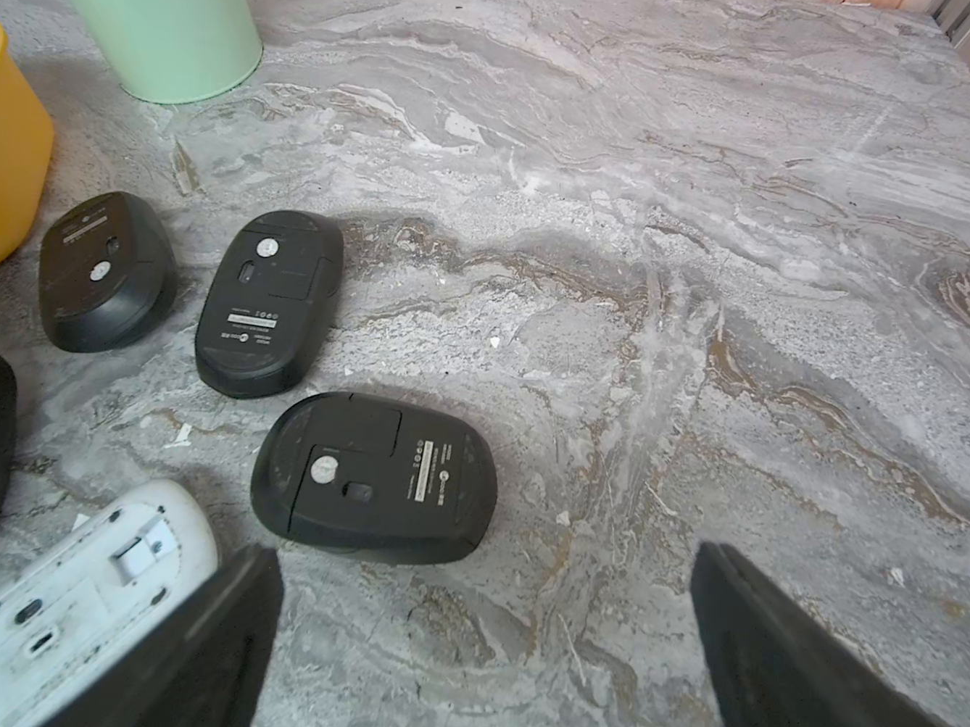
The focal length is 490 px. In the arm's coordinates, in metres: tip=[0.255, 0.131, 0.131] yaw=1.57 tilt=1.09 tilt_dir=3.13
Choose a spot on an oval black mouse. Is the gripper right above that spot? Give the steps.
Oval black mouse: at (375, 484)
Going straight down, the gripper lands at: (489, 620)
Error right in the image ~ -0.045 m
Error up in the image ~ 0.040 m
Image right, in the arm's axes = (cos(yaw), sin(yaw)) = (cos(1.57), sin(1.57)) = (0.001, 1.000)
Image up, in the arm's axes = (-sin(yaw), cos(yaw)) = (-1.000, 0.001)
Move = error right * image right + error up * image up = -0.045 * (0.001, 1.000) + 0.040 * (-1.000, 0.001) = (-0.040, -0.045) m
Target = tip + move = (0.255, 0.131) + (-0.040, -0.045) = (0.215, 0.086) m
Distance to move = sqrt((-0.040)**2 + (-0.045)**2) = 0.060 m
Lined up (within 0.02 m)? 0.060 >= 0.02, so no
